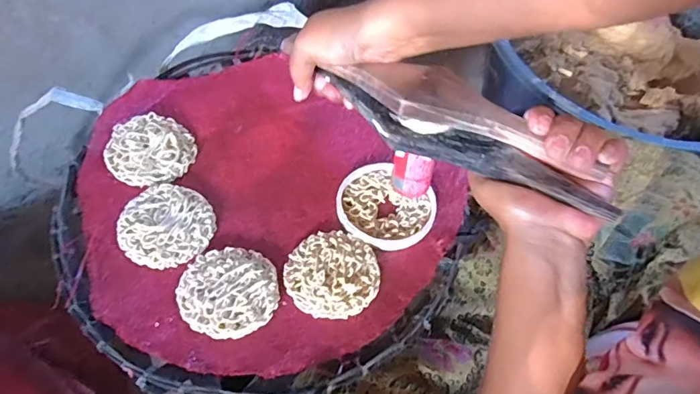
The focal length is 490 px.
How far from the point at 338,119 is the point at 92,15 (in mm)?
322

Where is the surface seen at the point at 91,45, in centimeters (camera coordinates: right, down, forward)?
(-30.8, -18.0, 57.9)

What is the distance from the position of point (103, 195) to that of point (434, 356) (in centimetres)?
32.1

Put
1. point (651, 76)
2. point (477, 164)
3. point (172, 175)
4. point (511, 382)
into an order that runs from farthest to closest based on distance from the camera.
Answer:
1. point (651, 76)
2. point (172, 175)
3. point (477, 164)
4. point (511, 382)

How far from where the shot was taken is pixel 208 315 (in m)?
0.367

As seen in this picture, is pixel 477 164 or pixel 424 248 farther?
pixel 424 248

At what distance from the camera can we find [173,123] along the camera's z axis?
46.6cm

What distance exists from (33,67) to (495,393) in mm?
562

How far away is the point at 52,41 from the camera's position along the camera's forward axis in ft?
1.762

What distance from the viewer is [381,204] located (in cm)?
44.7

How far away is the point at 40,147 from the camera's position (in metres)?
0.588

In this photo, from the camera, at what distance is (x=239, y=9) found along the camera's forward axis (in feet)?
2.419

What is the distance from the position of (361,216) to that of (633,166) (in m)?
0.298

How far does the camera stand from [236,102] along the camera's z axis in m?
0.494

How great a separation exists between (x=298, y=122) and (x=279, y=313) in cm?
19.5

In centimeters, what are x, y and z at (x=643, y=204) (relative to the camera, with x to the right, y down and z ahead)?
(28.5, 0.7, 47.2)

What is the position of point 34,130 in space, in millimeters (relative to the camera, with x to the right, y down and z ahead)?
(-374, -78, 576)

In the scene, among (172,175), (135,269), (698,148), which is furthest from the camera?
(698,148)

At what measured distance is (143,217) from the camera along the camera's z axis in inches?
16.07

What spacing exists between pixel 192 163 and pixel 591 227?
0.337 m

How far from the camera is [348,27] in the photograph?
1.192ft

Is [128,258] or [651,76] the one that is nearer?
[128,258]

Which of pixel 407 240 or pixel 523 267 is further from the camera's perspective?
pixel 407 240
